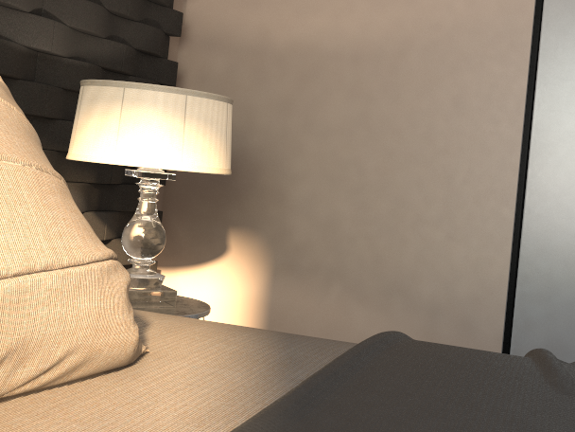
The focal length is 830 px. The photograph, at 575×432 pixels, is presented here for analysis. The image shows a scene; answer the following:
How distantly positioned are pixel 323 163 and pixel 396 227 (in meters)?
0.40

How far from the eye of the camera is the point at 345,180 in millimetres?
3356

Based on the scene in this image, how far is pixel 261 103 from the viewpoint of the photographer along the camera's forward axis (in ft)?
11.4

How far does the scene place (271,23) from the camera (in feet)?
11.3

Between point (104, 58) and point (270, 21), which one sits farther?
point (270, 21)

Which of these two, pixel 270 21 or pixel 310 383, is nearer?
pixel 310 383

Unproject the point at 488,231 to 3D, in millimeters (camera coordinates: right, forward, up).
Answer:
(772, 3154, -64)

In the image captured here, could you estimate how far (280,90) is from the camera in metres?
3.45

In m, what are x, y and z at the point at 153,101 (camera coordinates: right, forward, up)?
(-0.36, 2.34, 0.31)

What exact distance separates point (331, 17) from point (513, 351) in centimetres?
152

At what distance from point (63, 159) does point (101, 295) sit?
190 cm

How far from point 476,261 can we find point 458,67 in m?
0.76

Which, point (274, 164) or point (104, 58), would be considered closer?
point (104, 58)

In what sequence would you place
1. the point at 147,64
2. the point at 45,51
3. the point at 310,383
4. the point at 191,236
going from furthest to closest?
1. the point at 191,236
2. the point at 147,64
3. the point at 45,51
4. the point at 310,383

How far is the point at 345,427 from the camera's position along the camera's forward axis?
91 centimetres

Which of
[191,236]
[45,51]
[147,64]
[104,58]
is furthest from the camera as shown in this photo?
[191,236]

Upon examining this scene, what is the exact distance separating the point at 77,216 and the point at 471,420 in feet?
1.78

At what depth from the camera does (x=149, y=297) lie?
251 cm

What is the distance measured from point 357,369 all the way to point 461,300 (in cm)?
211

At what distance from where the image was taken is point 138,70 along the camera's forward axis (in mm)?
3229

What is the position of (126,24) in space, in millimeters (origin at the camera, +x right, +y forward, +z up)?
(-574, 3113, 693)

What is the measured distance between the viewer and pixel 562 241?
3104mm

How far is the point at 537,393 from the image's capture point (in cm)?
113
